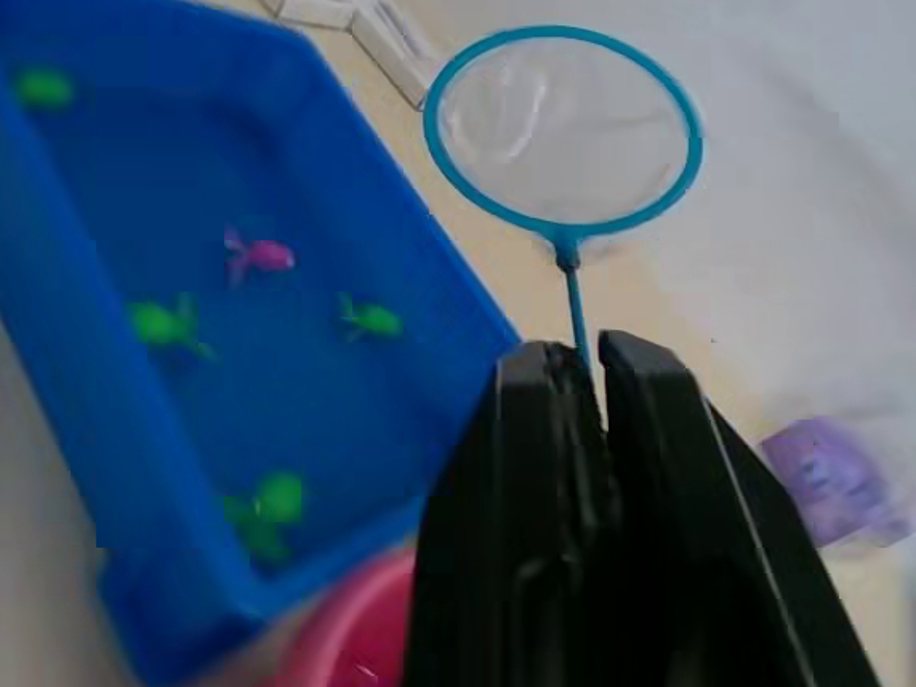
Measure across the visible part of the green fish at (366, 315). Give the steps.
Physical span ~ 2.8 cm
Edges: (341, 317), (392, 313)
Apparent span = sqrt((392 - 341)**2 + (317 - 313)**2) = 51 px
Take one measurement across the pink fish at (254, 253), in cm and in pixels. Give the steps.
Physical span ~ 2.9 cm
Edges: (231, 256), (288, 249)
Apparent span = sqrt((288 - 231)**2 + (256 - 249)**2) = 57 px
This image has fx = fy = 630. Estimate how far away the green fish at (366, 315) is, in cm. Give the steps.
Distance from the camera = focal length * physical span / apparent span = 630 * 2.8 / 51 = 34.6 cm
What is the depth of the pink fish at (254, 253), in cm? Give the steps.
Distance from the camera = focal length * physical span / apparent span = 630 * 2.9 / 57 = 32.1 cm
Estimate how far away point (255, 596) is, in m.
0.183
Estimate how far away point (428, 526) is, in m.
0.065
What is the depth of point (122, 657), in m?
0.200
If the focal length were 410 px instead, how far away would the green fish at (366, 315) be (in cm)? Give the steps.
Distance from the camera = focal length * physical span / apparent span = 410 * 2.8 / 51 = 22.5 cm
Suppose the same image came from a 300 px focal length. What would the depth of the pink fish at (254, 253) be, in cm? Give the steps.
Distance from the camera = focal length * physical span / apparent span = 300 * 2.9 / 57 = 15.3 cm
